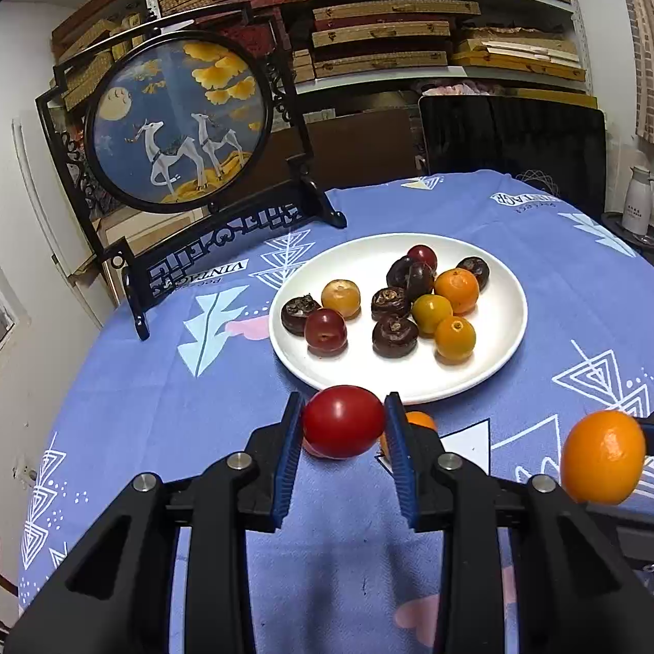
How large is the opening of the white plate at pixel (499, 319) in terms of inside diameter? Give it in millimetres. About 245 millimeters
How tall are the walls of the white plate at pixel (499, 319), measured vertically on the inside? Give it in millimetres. About 29 millimeters
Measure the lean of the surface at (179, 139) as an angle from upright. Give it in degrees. About 2 degrees
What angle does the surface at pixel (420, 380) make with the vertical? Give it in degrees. About 89 degrees
